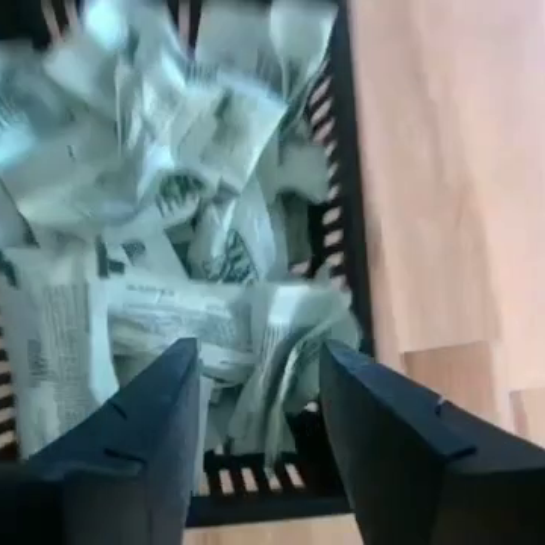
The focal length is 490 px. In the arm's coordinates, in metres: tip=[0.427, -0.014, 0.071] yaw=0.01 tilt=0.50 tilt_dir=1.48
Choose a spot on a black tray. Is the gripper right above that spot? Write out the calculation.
Black tray: pixel (246, 494)
Where the gripper would land: (248, 354)
Offset right in the image ≈ 0.000 m
Offset up in the image ≈ -0.040 m
Image right, in the arm's axes = (cos(yaw), sin(yaw)) = (cos(0.01), sin(0.01)) = (1.000, 0.010)
Image up, in the arm's axes = (-sin(yaw), cos(yaw)) = (-0.010, 1.000)
Move = offset right · image right + offset up · image up = 0.000 · (1.000, 0.010) + (-0.040) · (-0.010, 1.000) = (0.000, -0.040) m
Target = tip + move = (0.427, -0.014) + (0.000, -0.040) = (0.427, -0.054) m
Distance to move = √(0.000² + (-0.040)²) = 0.040 m
Lined up (within 0.02 m)? 0.040 ≥ 0.02, so no
